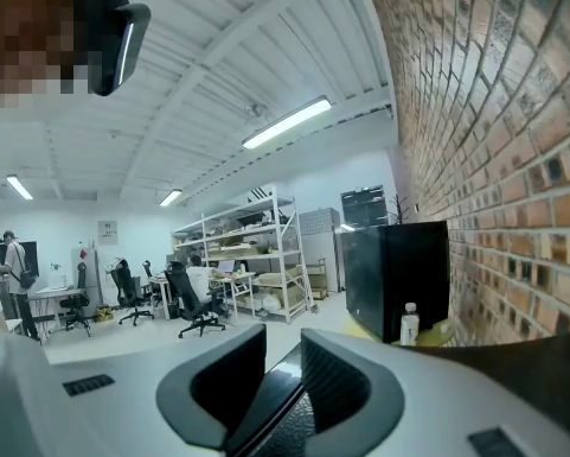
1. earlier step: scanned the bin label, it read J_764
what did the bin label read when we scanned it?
J_764
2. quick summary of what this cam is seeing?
A wide-angle view over gripper jaws of a white workshop with desks, office chairs, shelving, a black box-shaped unit and a brick wall on the right.
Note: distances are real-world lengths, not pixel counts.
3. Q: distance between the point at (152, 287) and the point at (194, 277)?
Roughly 1.38 metres.
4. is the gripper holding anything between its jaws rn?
no, nothing held
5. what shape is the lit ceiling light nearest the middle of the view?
long thin rectangle
